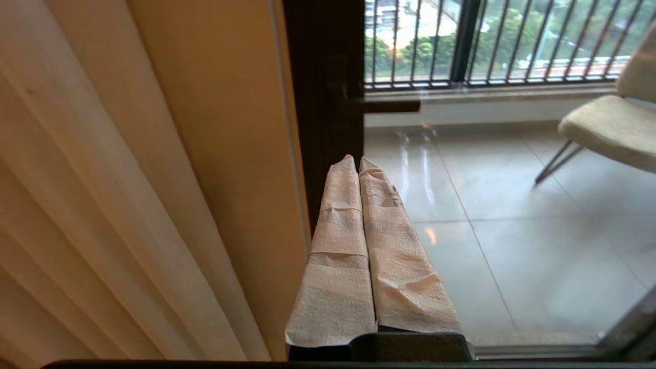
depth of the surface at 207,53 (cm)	36.2
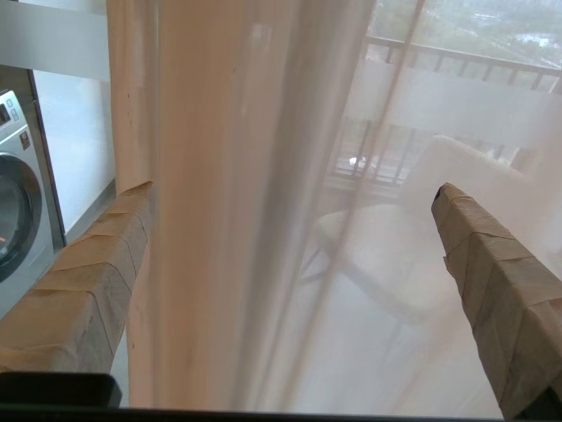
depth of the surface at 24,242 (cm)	138.1
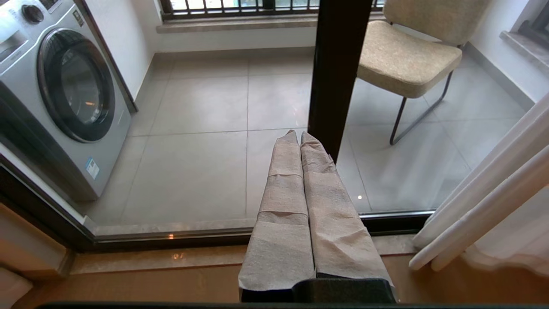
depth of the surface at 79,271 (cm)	111.4
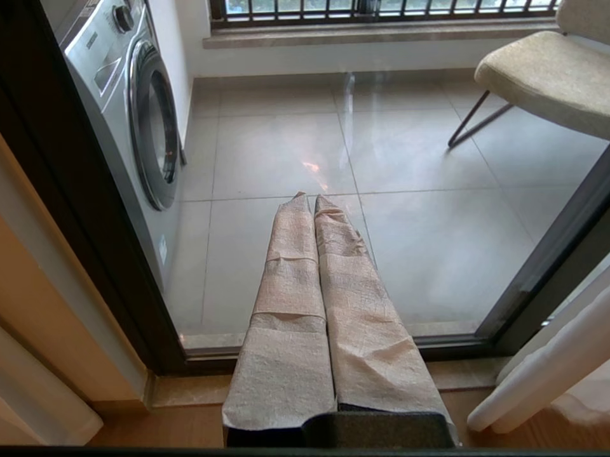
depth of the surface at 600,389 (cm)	110.3
